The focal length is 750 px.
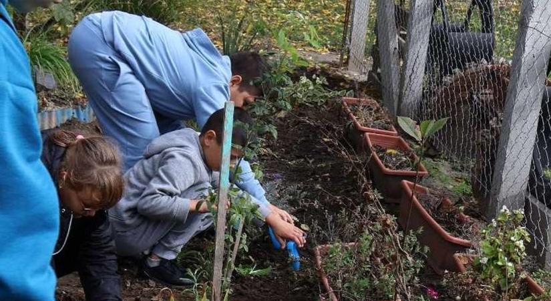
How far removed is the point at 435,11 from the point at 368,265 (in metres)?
3.52

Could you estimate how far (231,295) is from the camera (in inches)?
131

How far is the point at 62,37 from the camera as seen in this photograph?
6.88 m

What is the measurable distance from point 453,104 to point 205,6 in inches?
178

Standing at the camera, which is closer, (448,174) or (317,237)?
(317,237)

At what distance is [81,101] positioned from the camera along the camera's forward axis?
5.44 m

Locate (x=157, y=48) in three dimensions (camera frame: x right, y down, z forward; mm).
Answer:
(-598, -518, 3814)

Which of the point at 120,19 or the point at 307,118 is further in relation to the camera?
the point at 307,118

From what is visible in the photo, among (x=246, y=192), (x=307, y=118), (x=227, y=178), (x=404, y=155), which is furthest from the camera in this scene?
(x=307, y=118)

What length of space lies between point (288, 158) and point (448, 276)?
226cm

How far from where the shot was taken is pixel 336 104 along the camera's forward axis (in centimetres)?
609

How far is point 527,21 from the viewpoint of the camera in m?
3.85

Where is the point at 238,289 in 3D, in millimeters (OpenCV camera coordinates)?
(-169, 630, 3393)

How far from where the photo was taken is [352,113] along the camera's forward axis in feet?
18.2

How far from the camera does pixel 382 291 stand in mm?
2996

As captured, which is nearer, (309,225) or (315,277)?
(315,277)

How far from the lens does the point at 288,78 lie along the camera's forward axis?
11.8 feet

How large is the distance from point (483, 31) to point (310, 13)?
5.63 meters

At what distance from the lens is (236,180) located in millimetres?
3158

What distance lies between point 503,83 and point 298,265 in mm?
1927

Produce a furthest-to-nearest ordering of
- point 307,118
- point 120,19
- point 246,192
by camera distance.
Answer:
point 307,118 > point 120,19 > point 246,192

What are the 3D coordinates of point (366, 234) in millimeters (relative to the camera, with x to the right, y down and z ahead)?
(381, 349, 3119)

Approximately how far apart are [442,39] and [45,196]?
4821mm
